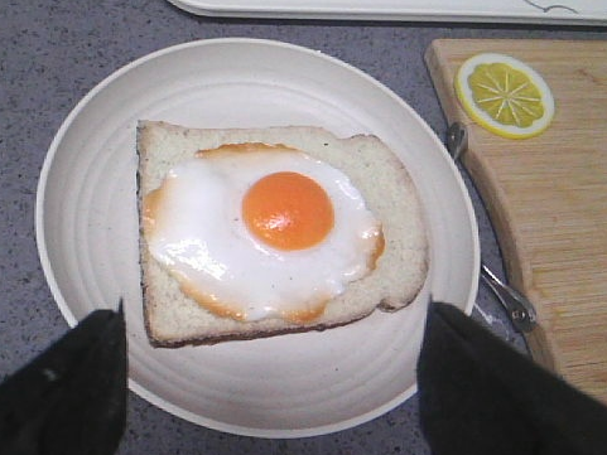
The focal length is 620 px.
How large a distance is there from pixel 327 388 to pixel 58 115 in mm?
186

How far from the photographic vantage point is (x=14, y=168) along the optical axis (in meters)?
0.29

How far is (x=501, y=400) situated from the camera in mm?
86

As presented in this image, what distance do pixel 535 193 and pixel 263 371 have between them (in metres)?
0.17

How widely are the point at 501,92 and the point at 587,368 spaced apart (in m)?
0.16

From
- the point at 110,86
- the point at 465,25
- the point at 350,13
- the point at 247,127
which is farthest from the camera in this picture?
the point at 465,25

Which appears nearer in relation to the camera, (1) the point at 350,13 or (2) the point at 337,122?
(2) the point at 337,122

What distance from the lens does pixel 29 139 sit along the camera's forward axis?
295 millimetres

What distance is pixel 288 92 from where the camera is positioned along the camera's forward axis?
33.4 cm

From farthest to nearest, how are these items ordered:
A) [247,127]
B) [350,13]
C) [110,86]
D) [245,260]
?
1. [350,13]
2. [247,127]
3. [110,86]
4. [245,260]

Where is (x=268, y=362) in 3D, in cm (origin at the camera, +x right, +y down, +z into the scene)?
(-1.5, 5.8, 26.9)

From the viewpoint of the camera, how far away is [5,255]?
26.5 centimetres

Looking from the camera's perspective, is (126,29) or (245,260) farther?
(126,29)

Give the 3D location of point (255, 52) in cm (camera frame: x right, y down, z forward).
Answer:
(-2.5, -9.3, 32.3)

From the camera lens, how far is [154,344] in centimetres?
25.3

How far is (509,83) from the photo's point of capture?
0.36 metres

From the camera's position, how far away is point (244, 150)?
11.45 inches

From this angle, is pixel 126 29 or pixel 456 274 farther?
pixel 126 29

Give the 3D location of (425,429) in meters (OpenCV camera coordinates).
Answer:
(0.021, 0.034, 0.109)

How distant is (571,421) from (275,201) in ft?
0.68

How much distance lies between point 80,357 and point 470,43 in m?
0.34

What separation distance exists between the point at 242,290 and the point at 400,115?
0.431 feet

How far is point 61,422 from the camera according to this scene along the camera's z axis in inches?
3.24
